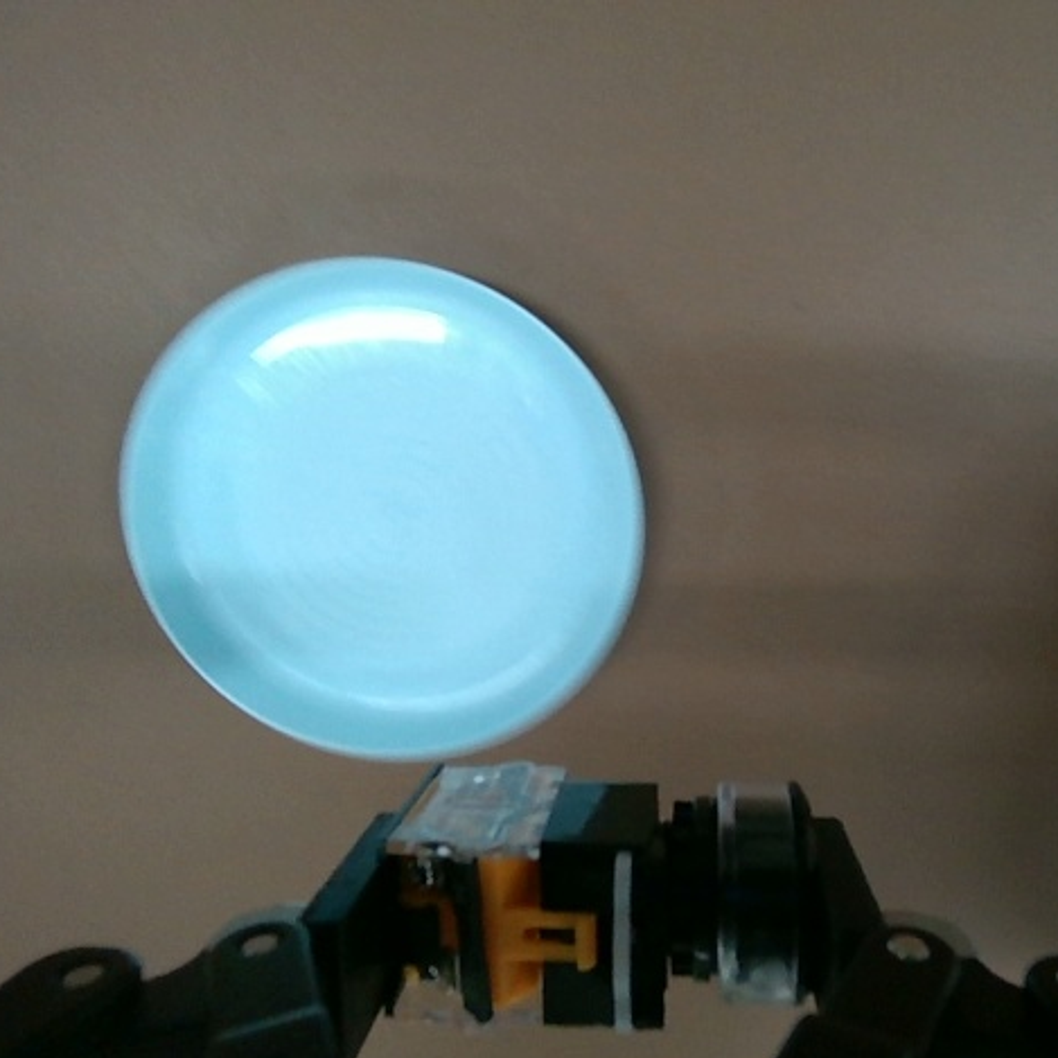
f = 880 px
Estimate the light blue plate's real width, not how big it looks in the image. Roughly is fine. Spell it out.

One hundred eighty-seven millimetres

